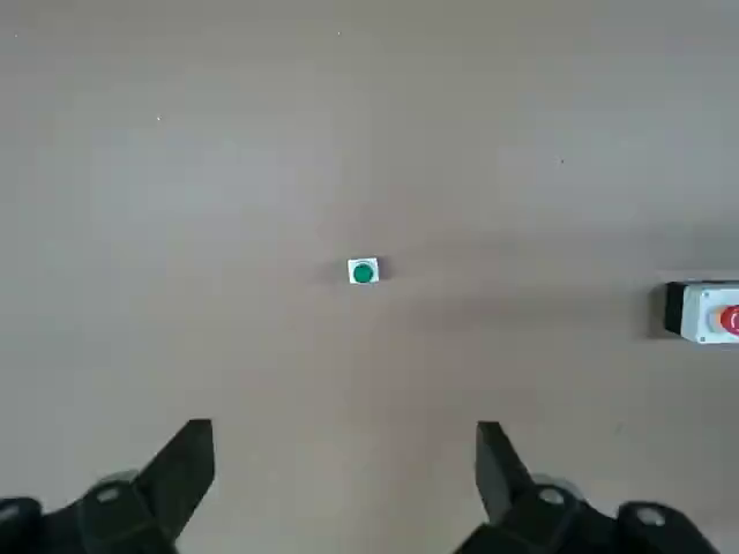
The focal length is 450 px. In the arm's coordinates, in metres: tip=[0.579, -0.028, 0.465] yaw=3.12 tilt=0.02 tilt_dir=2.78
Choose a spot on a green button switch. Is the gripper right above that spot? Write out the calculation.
Green button switch: at (361, 270)
Going straight down, the gripper lands at: (363, 280)
Gap right in the image ≈ -0.001 m
Gap up in the image ≈ 0.012 m
Image right, in the arm's axes = (cos(yaw), sin(yaw)) = (cos(3.12), sin(3.12)) = (-1.000, 0.022)
Image up, in the arm's axes = (-sin(yaw), cos(yaw)) = (-0.022, -1.000)
Move = gap right * image right + gap up * image up = -0.001 * (-1.000, 0.022) + 0.012 * (-0.022, -1.000) = (0.001, -0.012) m
Goal = tip + move = (0.579, -0.028) + (0.001, -0.012) = (0.580, -0.040) m
Distance to move = sqrt(0.001^2 + (-0.012)^2) = 0.012 m
Lined up (within 0.02 m)? 0.012 < 0.02, so yes
